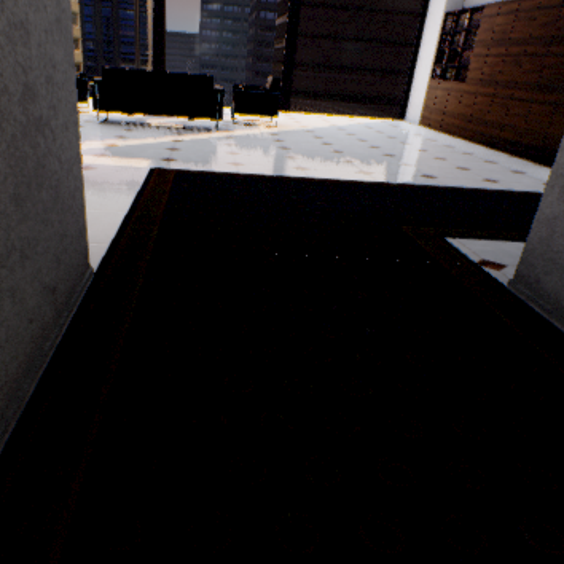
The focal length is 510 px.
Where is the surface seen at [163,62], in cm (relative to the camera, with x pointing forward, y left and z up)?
(1225, 282, 493)

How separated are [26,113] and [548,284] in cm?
246

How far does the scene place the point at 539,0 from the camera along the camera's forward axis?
8.53m

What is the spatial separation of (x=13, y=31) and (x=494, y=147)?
9.01 m

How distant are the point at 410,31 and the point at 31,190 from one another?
7245 cm

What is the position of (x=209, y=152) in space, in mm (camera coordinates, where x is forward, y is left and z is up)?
(6573, 953, 1573)

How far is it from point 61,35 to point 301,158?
16.1 ft

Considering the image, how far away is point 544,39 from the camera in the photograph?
8.30 m

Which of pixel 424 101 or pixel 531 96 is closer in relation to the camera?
pixel 531 96

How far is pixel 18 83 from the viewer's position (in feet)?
5.01

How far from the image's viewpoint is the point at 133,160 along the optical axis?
5.63m

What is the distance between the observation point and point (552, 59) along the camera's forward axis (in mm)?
8067

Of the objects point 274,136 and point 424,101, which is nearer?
point 274,136

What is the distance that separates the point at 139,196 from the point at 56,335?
2449 millimetres

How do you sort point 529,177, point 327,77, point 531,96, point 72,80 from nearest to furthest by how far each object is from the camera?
point 72,80
point 529,177
point 531,96
point 327,77

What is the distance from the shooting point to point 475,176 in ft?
21.9

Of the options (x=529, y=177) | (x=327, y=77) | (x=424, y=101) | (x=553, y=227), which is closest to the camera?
(x=553, y=227)

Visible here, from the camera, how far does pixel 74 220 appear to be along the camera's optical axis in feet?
7.20

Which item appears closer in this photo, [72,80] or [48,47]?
[48,47]

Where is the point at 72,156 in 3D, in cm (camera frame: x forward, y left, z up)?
(216, 90, 51)

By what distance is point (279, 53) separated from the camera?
262ft

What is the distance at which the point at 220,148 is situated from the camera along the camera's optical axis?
6.89 meters

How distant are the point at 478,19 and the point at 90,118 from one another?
732cm
